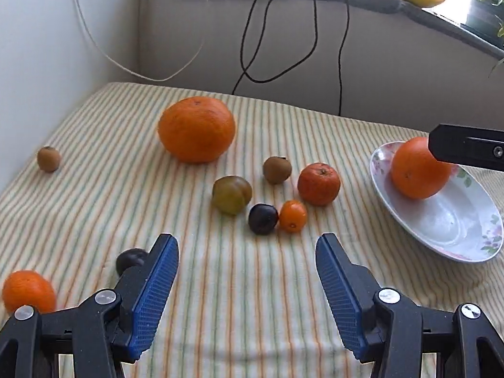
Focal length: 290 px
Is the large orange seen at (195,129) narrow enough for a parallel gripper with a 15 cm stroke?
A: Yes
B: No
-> A
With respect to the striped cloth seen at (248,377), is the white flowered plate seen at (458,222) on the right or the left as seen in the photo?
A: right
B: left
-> A
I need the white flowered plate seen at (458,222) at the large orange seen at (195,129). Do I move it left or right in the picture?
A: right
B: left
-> B
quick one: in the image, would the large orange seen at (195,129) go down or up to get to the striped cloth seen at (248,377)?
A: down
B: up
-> A
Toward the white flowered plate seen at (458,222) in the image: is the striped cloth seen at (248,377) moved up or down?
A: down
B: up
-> B
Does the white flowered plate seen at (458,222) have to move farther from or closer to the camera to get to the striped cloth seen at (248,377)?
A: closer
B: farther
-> A
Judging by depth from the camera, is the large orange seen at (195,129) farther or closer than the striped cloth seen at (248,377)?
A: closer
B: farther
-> B
